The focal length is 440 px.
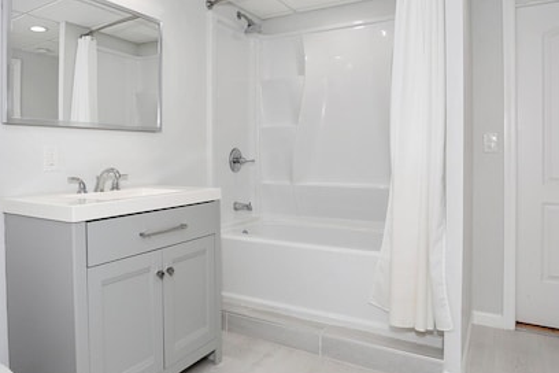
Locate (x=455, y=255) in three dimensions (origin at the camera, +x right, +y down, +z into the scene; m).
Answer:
(0.79, 0.31, 2.16)

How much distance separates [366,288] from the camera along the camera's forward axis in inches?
98.0

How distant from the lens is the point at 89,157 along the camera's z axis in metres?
2.02

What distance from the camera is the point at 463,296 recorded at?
7.62 feet

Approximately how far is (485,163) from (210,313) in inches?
77.4

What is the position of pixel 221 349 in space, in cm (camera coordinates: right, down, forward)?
(-31, 82, 227)

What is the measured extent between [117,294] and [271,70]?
244 cm

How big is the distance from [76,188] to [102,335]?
720 mm

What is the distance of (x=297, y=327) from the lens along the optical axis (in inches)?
99.0

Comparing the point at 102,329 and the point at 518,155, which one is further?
the point at 518,155

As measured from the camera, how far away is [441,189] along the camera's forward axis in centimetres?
220

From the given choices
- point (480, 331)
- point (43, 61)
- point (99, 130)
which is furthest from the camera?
point (480, 331)

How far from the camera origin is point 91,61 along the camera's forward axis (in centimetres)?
201

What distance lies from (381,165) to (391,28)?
97 centimetres

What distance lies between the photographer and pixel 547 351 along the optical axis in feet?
8.77

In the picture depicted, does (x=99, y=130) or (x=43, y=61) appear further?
(x=99, y=130)

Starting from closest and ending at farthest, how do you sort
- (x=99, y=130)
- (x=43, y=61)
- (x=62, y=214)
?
(x=62, y=214)
(x=43, y=61)
(x=99, y=130)

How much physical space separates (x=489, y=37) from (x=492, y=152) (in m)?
0.72

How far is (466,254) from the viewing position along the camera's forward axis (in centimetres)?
250

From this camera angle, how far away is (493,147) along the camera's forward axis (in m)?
2.93

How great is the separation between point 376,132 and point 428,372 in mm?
1629

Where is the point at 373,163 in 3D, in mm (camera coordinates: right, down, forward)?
(661, -170, 3287)

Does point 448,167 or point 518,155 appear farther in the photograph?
point 518,155
